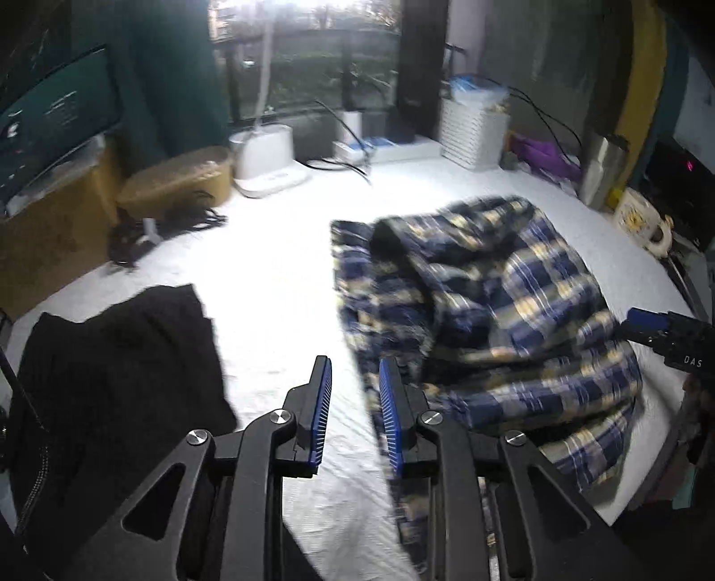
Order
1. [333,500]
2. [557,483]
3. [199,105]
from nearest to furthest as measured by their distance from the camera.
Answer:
[557,483], [333,500], [199,105]

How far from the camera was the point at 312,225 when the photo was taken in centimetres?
28.2

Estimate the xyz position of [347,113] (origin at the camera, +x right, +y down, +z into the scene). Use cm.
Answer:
(-1.5, -29.0, 36.9)

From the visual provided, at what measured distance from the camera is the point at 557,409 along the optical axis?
12.4cm

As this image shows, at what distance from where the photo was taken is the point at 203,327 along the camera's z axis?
17.9 centimetres

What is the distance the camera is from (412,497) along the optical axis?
115mm

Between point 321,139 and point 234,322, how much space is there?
349 millimetres

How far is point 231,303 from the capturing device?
0.207 metres

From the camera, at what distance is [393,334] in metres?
0.171

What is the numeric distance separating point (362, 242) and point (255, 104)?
0.270 m

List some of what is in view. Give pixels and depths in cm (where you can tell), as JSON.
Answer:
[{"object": "tan box", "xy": [179, 183], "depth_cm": 25.2}, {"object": "white textured cover", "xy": [277, 286], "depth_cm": 22.2}, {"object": "black garment", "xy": [112, 380]}, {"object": "white basket", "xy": [474, 134], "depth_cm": 37.2}]

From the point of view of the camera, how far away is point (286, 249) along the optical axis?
0.254m

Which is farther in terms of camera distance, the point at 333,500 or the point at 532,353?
the point at 532,353

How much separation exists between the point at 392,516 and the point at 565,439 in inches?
4.71

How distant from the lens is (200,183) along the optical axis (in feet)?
0.880

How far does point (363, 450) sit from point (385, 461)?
1.5 cm

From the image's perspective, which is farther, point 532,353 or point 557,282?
point 557,282

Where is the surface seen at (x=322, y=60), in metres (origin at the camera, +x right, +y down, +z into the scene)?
(-0.054, -0.378, 0.319)
